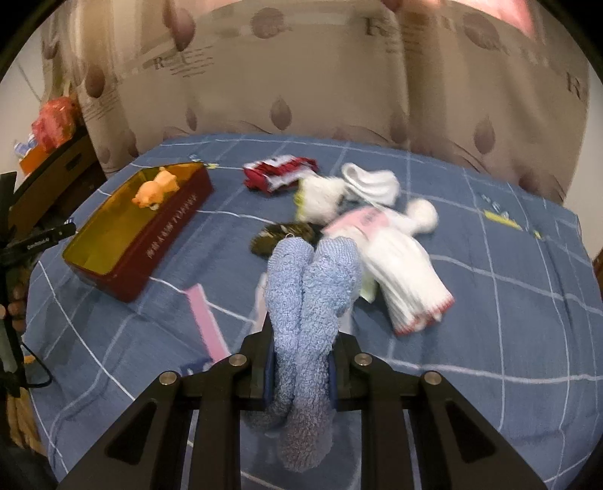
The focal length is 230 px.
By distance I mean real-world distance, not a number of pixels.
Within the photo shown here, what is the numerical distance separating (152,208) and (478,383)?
1.588ft

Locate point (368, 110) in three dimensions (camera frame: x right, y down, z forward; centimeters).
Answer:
(13.5, -28.8, 38.1)

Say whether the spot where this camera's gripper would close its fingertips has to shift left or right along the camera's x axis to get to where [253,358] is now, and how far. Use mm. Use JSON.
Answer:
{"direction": "left", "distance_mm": 18}

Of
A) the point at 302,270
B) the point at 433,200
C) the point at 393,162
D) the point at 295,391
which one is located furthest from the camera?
the point at 393,162

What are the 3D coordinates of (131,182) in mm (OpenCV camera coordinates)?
(-317, -138, 339)

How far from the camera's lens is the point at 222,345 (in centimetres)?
18.1

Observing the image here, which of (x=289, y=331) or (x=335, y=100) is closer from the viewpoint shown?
(x=289, y=331)

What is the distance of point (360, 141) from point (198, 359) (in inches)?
18.55

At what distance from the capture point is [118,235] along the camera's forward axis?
11.72 inches

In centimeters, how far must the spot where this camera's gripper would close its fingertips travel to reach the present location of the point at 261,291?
9.2

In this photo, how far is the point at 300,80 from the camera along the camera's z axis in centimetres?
37.9

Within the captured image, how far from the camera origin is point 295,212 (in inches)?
11.52

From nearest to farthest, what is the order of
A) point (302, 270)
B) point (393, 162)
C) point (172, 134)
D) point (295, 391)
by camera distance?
point (295, 391) < point (302, 270) < point (393, 162) < point (172, 134)

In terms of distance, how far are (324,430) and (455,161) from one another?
1.685ft

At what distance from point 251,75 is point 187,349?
0.53 meters

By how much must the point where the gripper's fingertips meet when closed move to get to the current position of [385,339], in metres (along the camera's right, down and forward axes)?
(0.070, 0.033, 0.046)

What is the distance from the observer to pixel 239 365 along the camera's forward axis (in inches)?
2.86

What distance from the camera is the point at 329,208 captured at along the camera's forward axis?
244 mm

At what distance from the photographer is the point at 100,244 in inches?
11.18

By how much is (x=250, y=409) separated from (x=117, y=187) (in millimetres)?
615

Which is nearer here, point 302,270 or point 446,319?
point 302,270

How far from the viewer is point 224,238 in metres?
0.27

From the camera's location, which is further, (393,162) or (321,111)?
(321,111)

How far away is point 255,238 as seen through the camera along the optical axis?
0.25 meters

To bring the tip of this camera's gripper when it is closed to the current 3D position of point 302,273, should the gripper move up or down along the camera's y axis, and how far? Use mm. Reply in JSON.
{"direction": "up", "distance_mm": 28}

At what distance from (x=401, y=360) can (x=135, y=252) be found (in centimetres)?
28.3

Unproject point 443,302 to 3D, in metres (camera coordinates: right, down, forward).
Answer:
(0.108, 0.035, 0.149)
